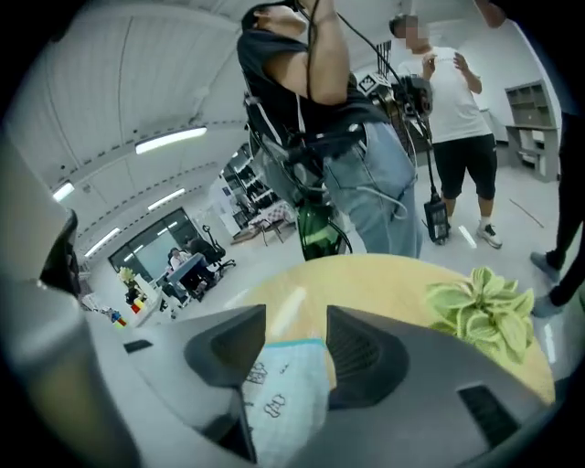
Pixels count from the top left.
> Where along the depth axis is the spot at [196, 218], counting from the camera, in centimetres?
about 462.2 centimetres
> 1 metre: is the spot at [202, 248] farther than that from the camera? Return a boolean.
true
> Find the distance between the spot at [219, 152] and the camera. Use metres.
about 3.396 metres
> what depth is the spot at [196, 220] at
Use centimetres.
about 460.0 centimetres
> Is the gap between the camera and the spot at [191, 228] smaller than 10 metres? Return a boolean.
true
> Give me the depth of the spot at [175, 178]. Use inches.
about 118.8 inches
